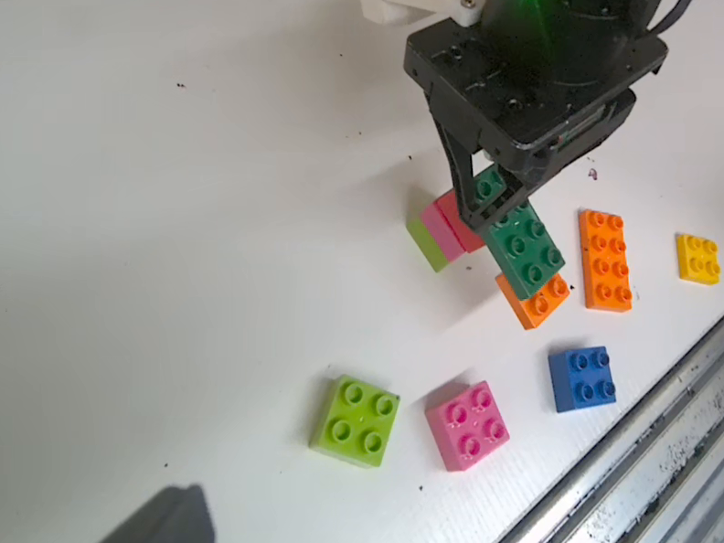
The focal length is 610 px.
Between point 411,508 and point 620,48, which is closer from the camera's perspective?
point 620,48

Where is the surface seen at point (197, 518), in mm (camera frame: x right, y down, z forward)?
(-23, 34, 106)

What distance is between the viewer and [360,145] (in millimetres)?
365

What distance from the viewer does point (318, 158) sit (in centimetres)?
35.6

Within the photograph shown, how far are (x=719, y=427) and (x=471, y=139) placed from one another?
30.6cm

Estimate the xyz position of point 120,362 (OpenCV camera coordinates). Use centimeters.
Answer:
(-10.0, 3.4, 30.7)

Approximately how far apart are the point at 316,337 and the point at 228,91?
0.443 ft

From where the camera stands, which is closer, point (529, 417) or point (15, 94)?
point (15, 94)

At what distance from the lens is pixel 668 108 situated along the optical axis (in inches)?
17.97

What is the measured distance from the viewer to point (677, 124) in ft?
1.494

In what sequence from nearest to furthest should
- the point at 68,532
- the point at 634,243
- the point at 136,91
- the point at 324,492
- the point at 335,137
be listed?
1. the point at 68,532
2. the point at 324,492
3. the point at 136,91
4. the point at 335,137
5. the point at 634,243

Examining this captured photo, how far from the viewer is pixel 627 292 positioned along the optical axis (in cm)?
38.2

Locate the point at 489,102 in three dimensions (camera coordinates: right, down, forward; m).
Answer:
(0.048, -0.059, 0.220)

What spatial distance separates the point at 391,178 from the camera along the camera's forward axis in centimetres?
36.6

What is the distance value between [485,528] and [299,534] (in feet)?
0.312

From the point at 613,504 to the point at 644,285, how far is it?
13.5 centimetres

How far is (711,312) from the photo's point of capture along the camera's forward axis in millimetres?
415

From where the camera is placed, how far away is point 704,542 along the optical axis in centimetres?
36.1

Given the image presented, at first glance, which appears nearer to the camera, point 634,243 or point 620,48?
point 620,48

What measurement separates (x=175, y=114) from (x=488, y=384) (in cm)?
21.7

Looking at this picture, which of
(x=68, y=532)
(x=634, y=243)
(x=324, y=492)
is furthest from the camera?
(x=634, y=243)

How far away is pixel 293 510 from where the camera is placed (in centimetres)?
31.1

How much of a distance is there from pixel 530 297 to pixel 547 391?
68mm
